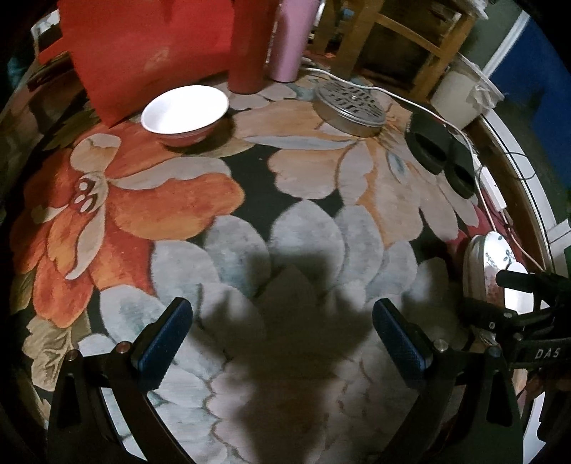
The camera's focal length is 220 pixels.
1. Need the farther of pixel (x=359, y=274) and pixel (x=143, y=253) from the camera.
pixel (x=359, y=274)
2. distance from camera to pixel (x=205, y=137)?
0.23 m
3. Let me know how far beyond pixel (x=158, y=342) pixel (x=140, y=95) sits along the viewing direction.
0.15 m
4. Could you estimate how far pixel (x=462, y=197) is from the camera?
0.35 m
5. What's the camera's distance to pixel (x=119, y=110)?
0.22 m
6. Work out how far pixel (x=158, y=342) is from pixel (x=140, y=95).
0.34 m
